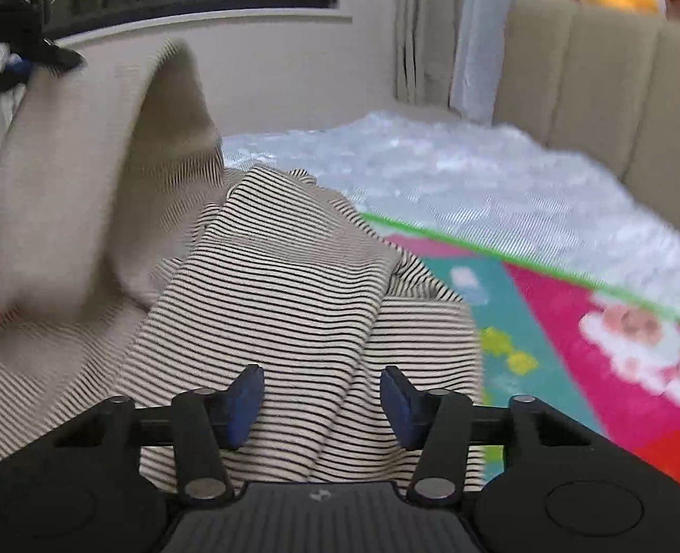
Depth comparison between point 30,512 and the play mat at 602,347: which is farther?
The play mat at 602,347
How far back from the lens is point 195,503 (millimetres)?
52 millimetres
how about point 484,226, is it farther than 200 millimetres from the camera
Yes
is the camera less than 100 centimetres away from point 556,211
Yes
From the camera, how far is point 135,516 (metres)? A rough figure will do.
0.04 metres
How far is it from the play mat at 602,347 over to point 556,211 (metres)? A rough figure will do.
0.25 metres
